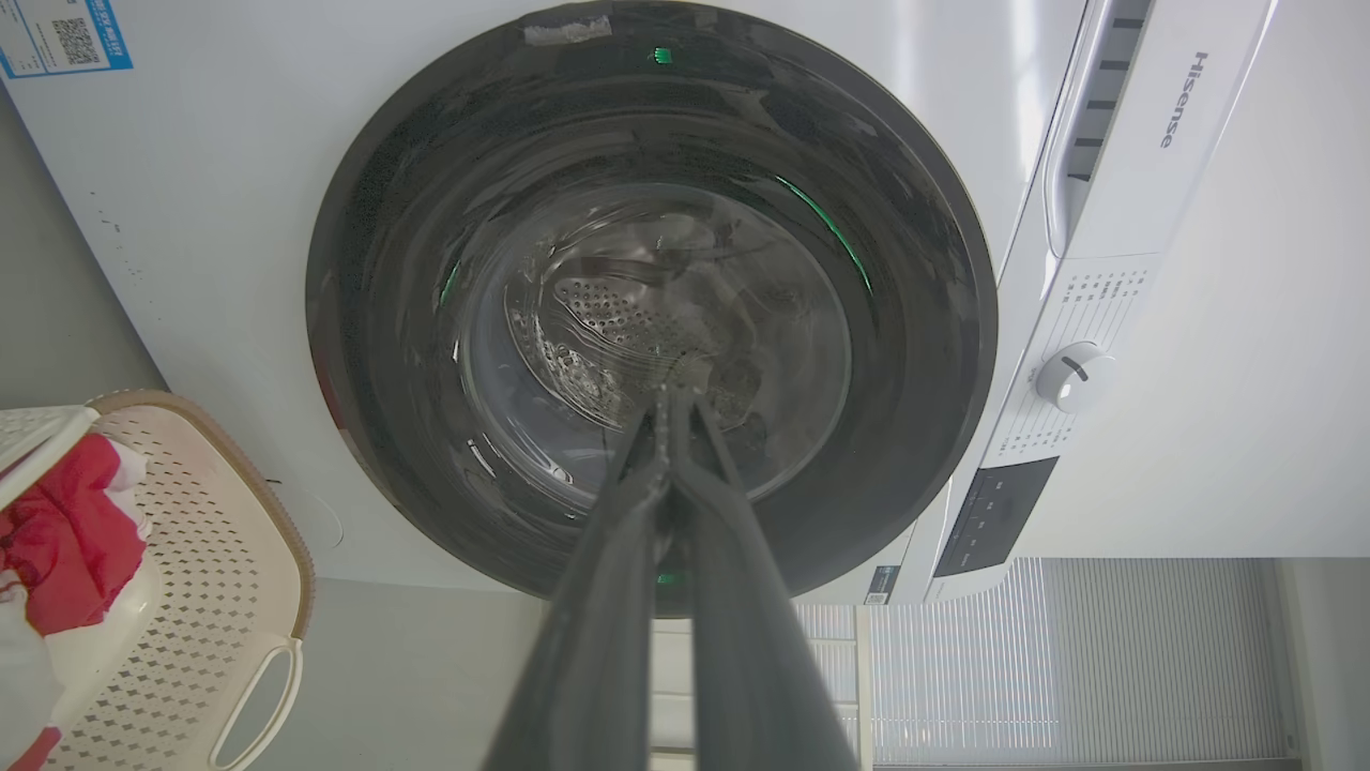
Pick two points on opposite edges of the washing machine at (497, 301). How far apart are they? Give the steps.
Physical size ~ 85.9 cm
Opposite edges: (121, 301), (1142, 301)
Apparent size = 1142 - 121 = 1021 px
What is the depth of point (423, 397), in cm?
42.5
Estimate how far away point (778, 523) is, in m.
0.460
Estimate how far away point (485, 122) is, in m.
0.309
